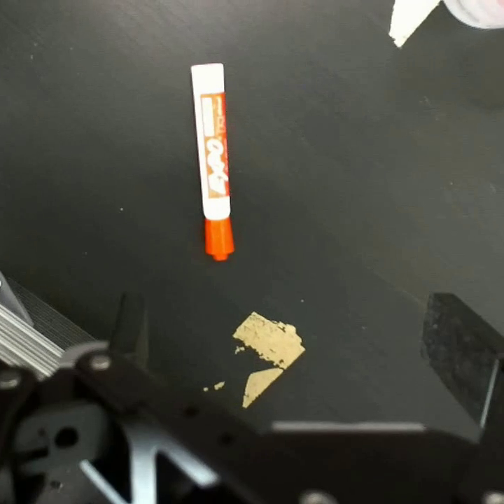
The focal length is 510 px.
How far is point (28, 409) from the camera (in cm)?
10.0
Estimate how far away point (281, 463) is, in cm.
7.6
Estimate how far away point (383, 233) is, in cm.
35.6
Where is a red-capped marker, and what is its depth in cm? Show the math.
Position in the image: (215, 161)
Edges: (206, 63), (223, 260)
Size in pixels = √((223 − 206)² + (260 − 63)²) = 198 px
Physical size ≈ 12.7 cm
Depth = focal length × physical size ÷ size in pixels = 510 × 12.7 ÷ 198 = 32.7 cm
